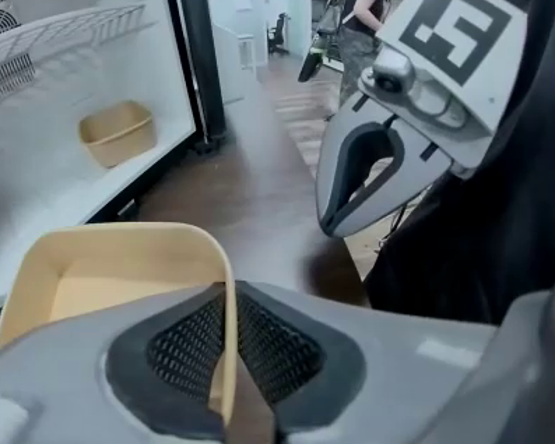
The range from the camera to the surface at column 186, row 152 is thirty-six centimetres.
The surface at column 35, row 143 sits twenty centimetres from the camera.
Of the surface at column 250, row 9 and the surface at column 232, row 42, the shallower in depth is the surface at column 232, row 42.
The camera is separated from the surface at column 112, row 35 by twenty centimetres.
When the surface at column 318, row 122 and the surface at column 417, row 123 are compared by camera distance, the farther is the surface at column 318, row 122.
